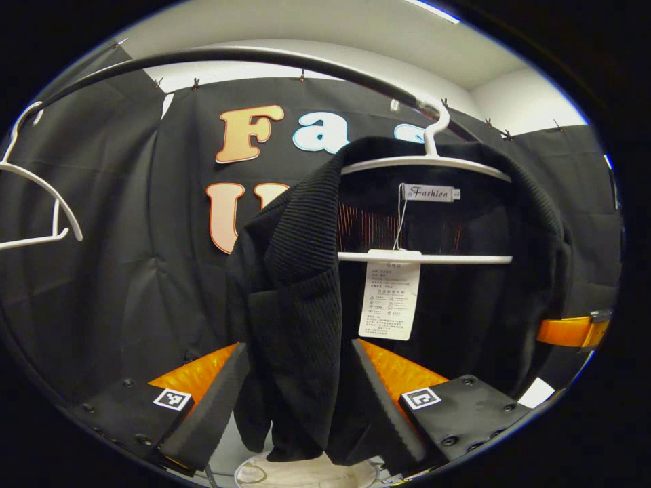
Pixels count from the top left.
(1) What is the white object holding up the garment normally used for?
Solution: It is a clothes hanger, used for hanging up clothes so they keep their shape.
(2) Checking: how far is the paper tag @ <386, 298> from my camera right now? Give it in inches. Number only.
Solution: 7.1
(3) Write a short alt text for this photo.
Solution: A dark ribbed jacket hangs on a white hanger in front of black curtains, with a gripper's jaws in the foreground.
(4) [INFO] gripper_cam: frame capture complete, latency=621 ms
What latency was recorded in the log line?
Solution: The recorded latency was 621 ms.
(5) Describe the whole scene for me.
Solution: A wide fisheye view shows a dark garment on a white hanger, with another white hanger off to the left. Black curtains cover the wall behind, decorated with large colorful letters. Two gripper jaws with orange parts and square black-and-white markers reach in from the bottom.
